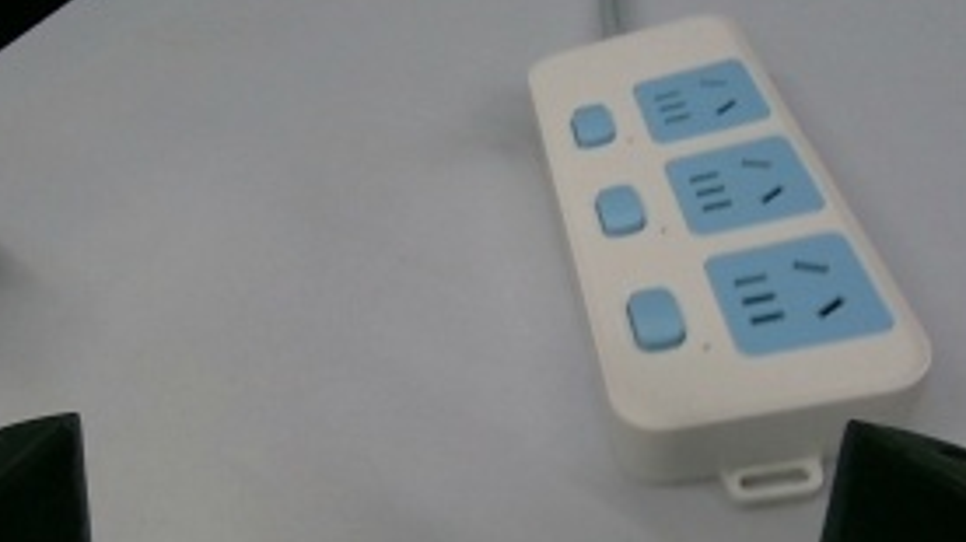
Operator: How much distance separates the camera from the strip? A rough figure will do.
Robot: 0.20 m
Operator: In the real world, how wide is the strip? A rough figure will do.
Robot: 0.07 m
